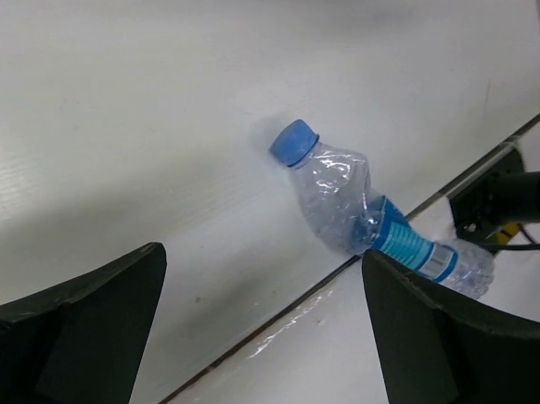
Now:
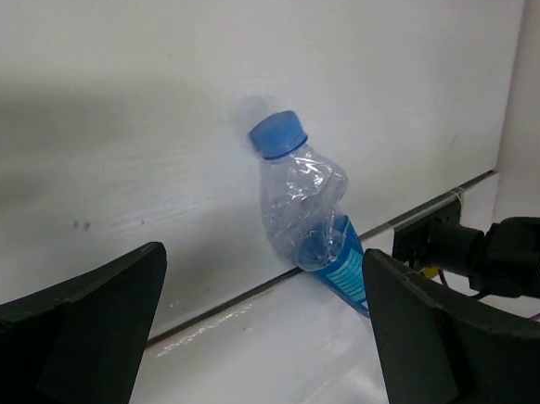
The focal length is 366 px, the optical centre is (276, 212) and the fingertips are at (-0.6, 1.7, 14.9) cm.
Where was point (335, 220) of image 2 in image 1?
[370, 201]
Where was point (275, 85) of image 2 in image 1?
[280, 102]
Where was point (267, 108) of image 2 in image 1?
[280, 124]
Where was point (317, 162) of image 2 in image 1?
[338, 155]
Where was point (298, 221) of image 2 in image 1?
[339, 213]
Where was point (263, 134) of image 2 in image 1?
[281, 147]
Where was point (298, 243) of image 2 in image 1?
[344, 232]
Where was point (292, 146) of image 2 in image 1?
[307, 149]
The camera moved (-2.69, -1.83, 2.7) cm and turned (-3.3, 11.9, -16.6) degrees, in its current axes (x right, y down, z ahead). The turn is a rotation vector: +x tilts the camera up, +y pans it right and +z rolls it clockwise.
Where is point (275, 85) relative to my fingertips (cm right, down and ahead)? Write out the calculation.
Same point in image 1: (280, 102)
Lens distortion: small
Without the rotation = (280, 102) rotated by (3.3, -11.9, 16.6) degrees = (239, 72)
Parallax in x = 239 - 275 = -36 px
Pixels from centre = 239 - 276 = -37 px
Depth = (focal length · move right - pixels from centre · move ahead) / parallax = (366 · (-2.69) - (-37) · 2.7) / (-36) = (-984.54 - (-99.9)) / (-36) = -884.64 / (-36) = 24.6 cm
Right of the camera = (x - centre x) · depth / focal length = (275 - 276) · 24.6 / 366 = -0.1 cm
Down from the camera = (y - centre y) · depth / focal length = (85 - 212) · 24.6 / 366 = -8.5 cm
Offset = (right, down, depth) - fingertips = (-0.1, -8.5, 24.6) - (-0.6, 1.7, 14.9) = (0.5, -10.2, 9.7) cm
Is that point where the fingertips would close? no
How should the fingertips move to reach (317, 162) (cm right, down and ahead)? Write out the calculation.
Same point in image 1: (338, 155)
Lens distortion: small
Without the rotation = (338, 155) rotated by (3.3, -11.9, 16.6) degrees = (279, 144)
Parallax in x = 279 - 317 = -38 px
Pixels from centre = 279 - 276 = 3 px
Depth = (focal length · move right - pixels from centre · move ahead) / parallax = (366 · (-2.69) - 3 · 2.7) / (-38) = (-984.54 - 8.1) / (-38) = -992.64 / (-38) = 26.1 cm
Right of the camera = (x - centre x) · depth / focal length = (317 - 276) · 26.1 / 366 = 2.9 cm
Down from the camera = (y - centre y) · depth / focal length = (162 - 212) · 26.1 / 366 = -3.6 cm
Offset = (right, down, depth) - fingertips = (2.9, -3.6, 26.1) - (-0.6, 1.7, 14.9) = (3.5, -5.3, 11.2) cm
Is that point where the fingertips would close? no
